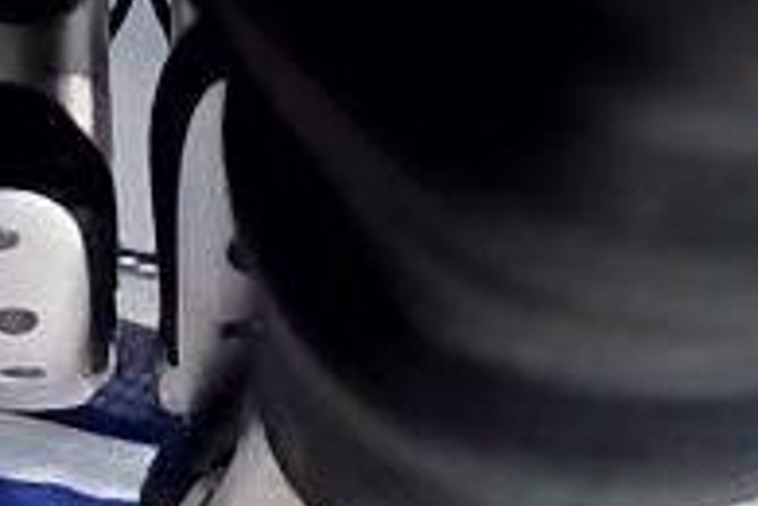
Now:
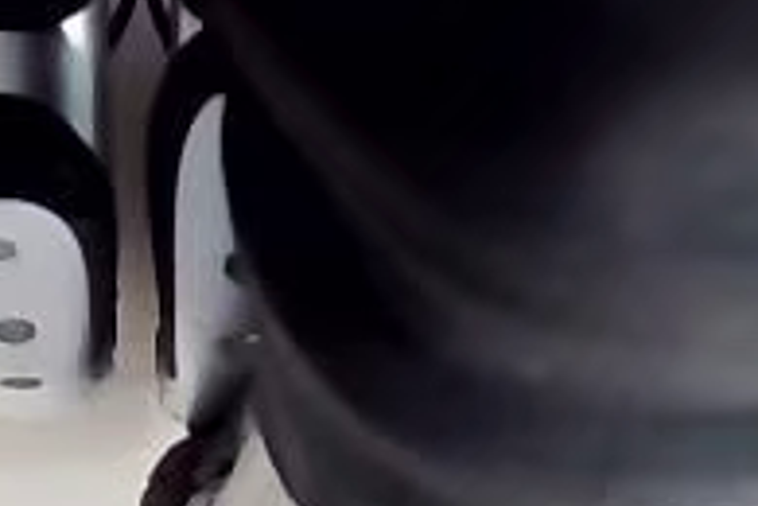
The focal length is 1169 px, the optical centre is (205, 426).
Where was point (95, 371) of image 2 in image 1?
on the gripper
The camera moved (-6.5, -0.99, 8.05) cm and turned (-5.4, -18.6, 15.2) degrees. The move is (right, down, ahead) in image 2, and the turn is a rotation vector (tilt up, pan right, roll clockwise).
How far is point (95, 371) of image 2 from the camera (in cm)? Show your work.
Match in image 1: it moves with the camera, so can't triangulate
Estimated depth ≈ 12.3 cm
